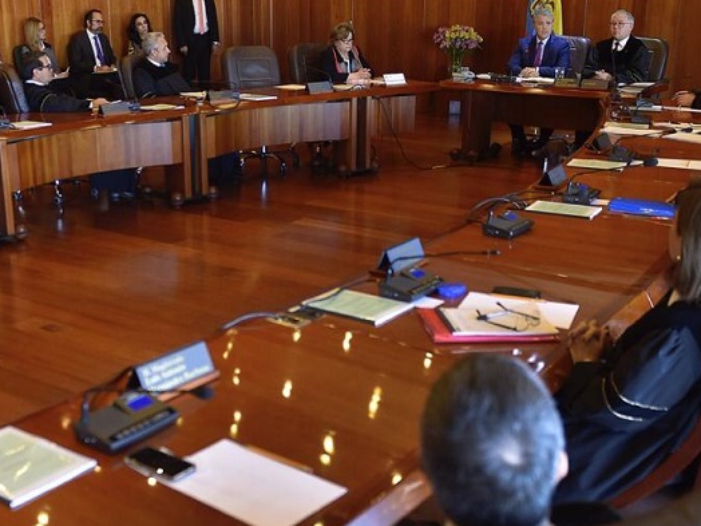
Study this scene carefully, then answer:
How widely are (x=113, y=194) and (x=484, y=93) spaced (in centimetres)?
288

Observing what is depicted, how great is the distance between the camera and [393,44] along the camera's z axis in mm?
10770

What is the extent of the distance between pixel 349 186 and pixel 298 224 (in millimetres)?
1157

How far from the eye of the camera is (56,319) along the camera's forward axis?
13.9ft

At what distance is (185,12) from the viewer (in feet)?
31.3

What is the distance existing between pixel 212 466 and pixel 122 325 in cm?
259

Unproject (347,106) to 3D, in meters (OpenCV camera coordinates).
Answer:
(-0.03, -1.12, 7.27)

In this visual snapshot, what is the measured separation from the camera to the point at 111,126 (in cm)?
582

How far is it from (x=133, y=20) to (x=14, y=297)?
5.12 meters

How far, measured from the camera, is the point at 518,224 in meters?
3.35

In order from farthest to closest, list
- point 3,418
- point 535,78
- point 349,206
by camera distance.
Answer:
point 535,78, point 349,206, point 3,418

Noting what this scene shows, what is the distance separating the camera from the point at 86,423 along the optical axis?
1771 millimetres

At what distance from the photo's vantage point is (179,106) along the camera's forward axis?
6405mm

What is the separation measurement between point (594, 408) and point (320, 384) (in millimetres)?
597

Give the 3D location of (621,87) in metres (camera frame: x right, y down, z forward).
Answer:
(1.87, -1.21, 7.21)

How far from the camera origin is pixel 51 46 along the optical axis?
27.0 feet

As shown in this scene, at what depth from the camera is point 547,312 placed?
2.54 metres

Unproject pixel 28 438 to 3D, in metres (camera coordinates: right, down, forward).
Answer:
(-0.58, 0.32, 1.76)

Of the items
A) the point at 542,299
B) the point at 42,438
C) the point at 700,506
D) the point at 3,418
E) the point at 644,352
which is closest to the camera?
the point at 700,506

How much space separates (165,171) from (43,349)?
2775mm

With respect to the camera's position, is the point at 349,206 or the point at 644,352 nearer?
the point at 644,352

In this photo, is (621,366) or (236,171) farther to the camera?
(236,171)

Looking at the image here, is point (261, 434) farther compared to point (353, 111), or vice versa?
point (353, 111)
